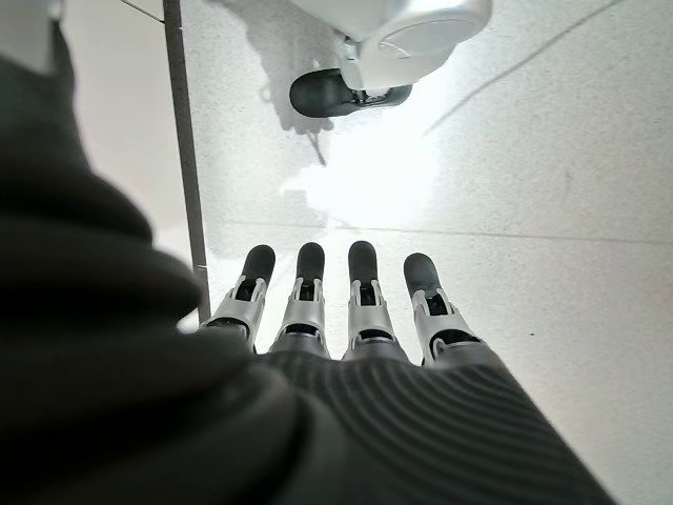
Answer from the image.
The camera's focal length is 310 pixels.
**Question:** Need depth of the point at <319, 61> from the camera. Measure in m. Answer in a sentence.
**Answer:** I'd estimate 0.466m.

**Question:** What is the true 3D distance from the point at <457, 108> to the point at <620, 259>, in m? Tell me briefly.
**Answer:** Around 0.358m.

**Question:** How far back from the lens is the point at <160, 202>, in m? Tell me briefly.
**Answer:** Looks like 0.414m.

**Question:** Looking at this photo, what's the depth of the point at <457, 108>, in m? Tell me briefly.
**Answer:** About 0.467m from the camera.

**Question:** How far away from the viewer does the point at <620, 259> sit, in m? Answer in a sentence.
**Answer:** It's roughly 0.490m from the lens.

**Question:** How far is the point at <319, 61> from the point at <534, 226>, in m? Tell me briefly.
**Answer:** Just about 0.427m.

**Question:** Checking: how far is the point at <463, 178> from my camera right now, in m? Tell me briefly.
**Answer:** Estimated at 0.498m.

